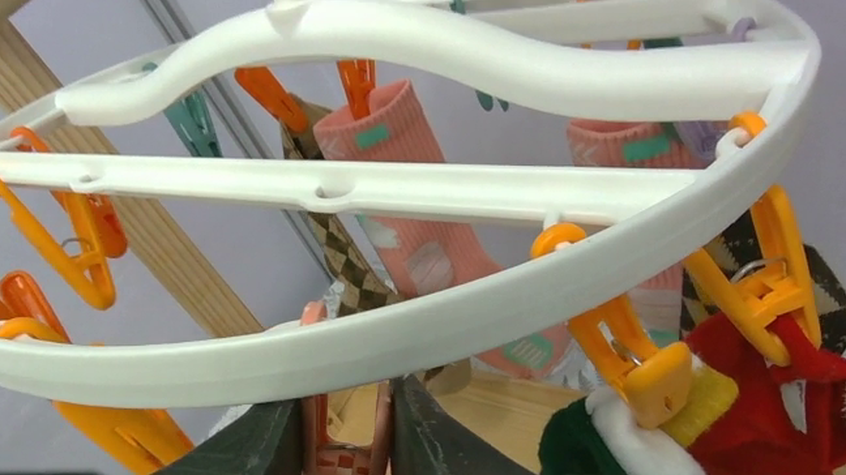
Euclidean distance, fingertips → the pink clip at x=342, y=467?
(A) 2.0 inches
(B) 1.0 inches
(B)

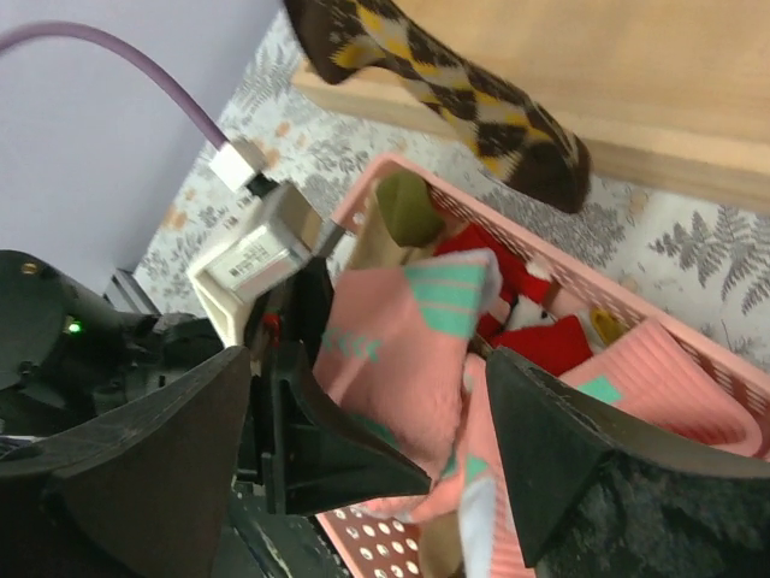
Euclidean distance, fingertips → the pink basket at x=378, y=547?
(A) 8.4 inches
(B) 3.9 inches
(A)

